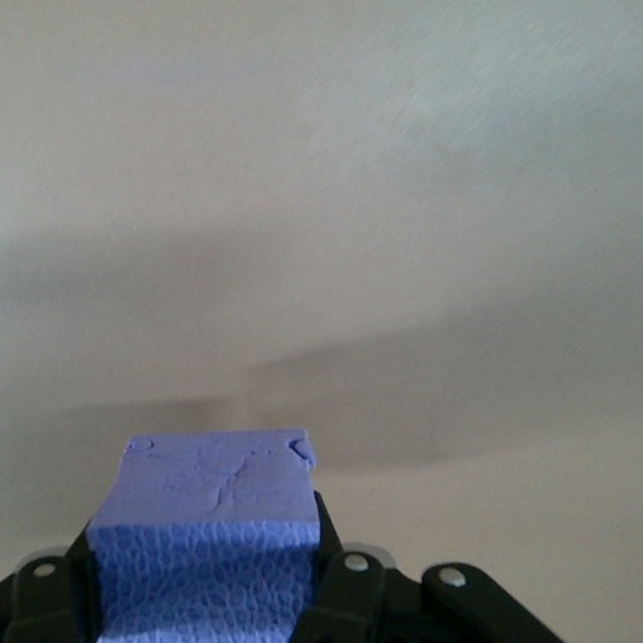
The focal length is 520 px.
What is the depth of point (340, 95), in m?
0.211
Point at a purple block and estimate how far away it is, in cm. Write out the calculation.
Pixel: (205, 529)
Edges: (87, 536), (318, 536)
Size in the image = 318 − 87 = 231 px
True size ≈ 5.5 cm
Depth = focal length × true size ÷ size in the image = 520 × 5.5 ÷ 231 = 12.4 cm
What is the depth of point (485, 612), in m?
0.095
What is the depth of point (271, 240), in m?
0.227
